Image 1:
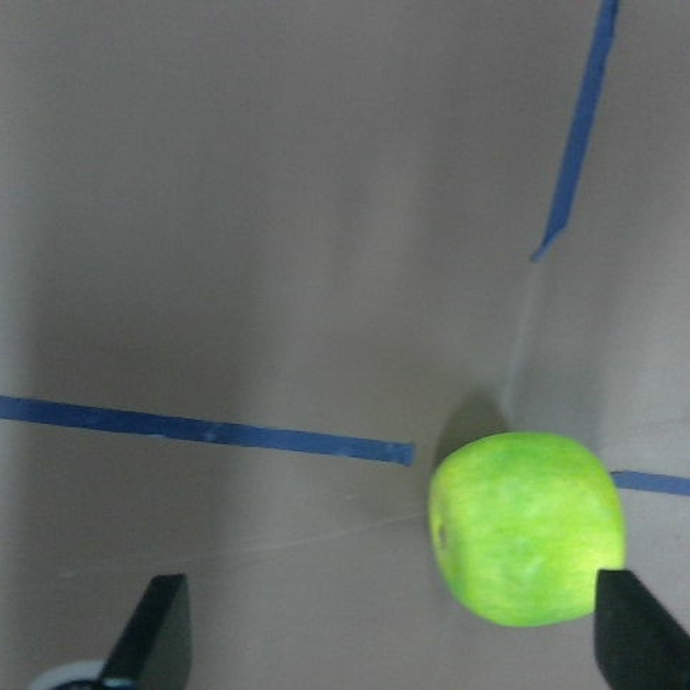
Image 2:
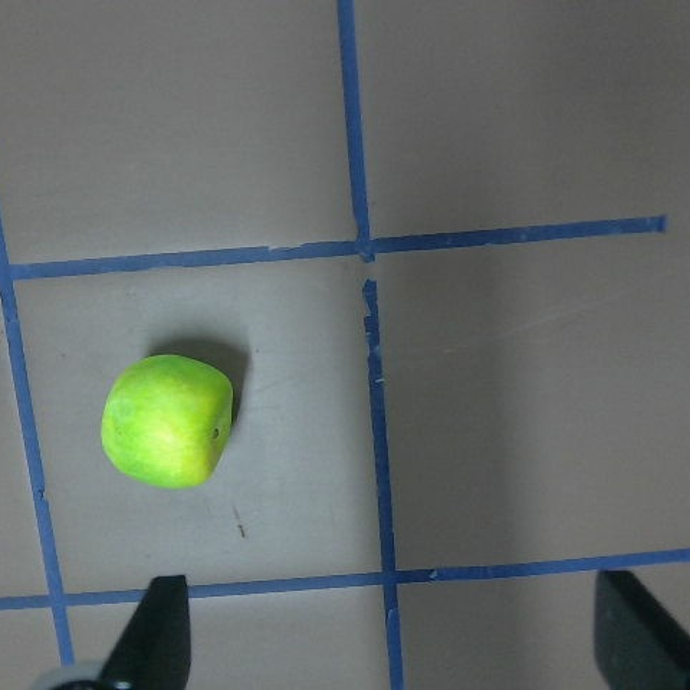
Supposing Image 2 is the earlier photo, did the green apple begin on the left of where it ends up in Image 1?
yes

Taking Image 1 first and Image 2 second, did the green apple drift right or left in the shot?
left

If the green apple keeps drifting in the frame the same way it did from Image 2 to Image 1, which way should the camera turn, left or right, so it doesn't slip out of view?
right

